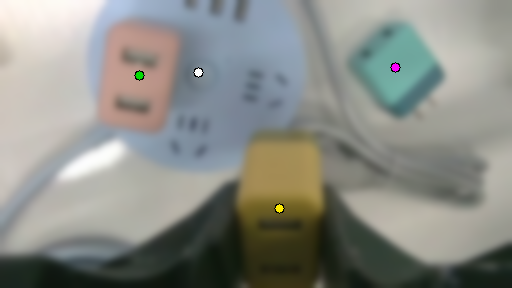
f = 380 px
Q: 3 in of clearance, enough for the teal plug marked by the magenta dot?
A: yes
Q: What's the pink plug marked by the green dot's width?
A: 1.0 in
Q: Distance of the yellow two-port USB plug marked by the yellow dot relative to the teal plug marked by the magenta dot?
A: 5.7 in
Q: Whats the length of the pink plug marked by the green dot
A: 1.6 in
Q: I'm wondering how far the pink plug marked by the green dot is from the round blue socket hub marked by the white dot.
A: 2.0 in
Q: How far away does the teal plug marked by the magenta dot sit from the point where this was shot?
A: 8.7 in
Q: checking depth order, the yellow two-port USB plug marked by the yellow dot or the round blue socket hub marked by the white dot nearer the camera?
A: the yellow two-port USB plug
